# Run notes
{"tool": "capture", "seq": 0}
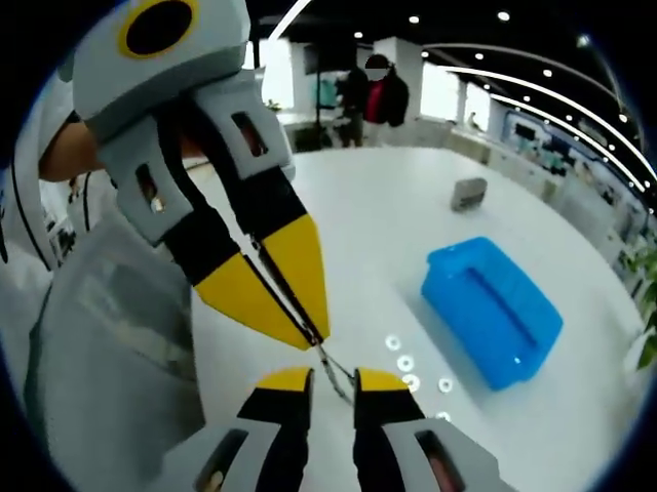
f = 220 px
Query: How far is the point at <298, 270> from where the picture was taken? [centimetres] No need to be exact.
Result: Its depth is about 8 cm.
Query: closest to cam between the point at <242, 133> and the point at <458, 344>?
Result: The point at <242, 133> is closer.
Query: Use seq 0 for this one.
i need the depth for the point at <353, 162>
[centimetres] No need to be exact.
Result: About 63 cm from the camera.
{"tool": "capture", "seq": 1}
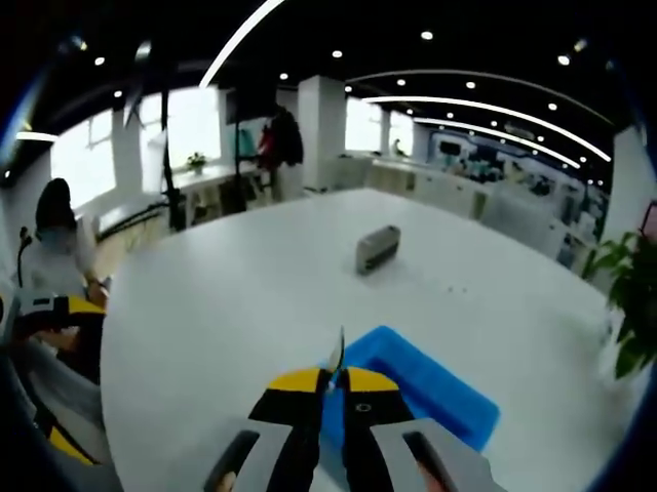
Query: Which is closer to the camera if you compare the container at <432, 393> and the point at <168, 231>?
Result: The container at <432, 393> is the nearer one.
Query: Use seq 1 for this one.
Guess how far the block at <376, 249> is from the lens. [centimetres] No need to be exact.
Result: 40 cm, roughly.
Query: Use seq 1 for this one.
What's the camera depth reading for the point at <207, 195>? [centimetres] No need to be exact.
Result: The point at <207, 195> sits about 243 cm away.
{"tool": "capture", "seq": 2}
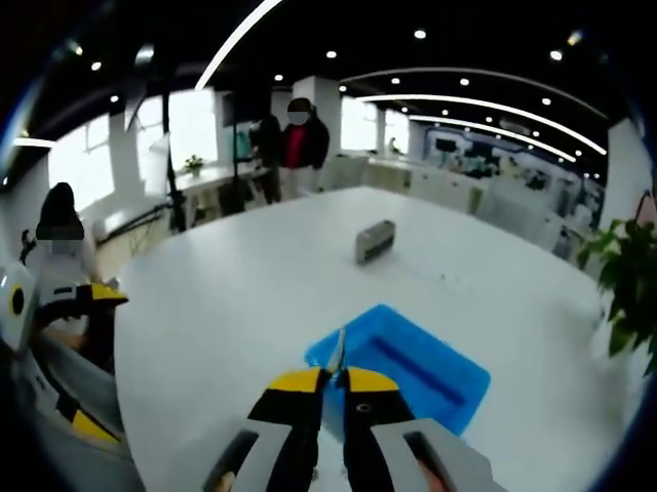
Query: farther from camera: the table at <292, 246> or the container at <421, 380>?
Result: The table is further.
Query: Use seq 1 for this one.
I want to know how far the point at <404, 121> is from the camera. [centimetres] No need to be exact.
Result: Roughly 501 cm from the viewpoint.
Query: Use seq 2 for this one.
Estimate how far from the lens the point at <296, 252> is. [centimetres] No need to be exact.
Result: 50 cm or so.
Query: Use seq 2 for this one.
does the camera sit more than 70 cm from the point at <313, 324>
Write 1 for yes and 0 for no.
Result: 0
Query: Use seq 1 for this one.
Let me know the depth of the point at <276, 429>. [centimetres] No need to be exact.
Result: Close to 5 cm.
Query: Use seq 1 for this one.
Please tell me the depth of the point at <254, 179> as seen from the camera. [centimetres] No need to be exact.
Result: Approximately 215 cm.
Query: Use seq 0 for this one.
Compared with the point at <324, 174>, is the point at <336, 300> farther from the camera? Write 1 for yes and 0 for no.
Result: 0
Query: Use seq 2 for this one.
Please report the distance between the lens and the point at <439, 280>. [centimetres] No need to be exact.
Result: 40 cm.
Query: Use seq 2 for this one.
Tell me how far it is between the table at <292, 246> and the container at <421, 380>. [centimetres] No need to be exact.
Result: Best guess: 40 cm.
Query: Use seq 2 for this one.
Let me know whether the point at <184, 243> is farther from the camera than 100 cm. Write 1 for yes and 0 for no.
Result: 0
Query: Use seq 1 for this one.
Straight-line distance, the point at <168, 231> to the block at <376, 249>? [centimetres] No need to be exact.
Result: My estimate is 229 cm.
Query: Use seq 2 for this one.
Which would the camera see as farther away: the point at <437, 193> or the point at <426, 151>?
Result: I'd go with the point at <426, 151>.
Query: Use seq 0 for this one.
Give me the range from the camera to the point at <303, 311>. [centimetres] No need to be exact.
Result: 8 cm from the camera.
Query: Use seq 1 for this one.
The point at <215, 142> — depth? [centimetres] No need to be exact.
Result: 326 cm, roughly.
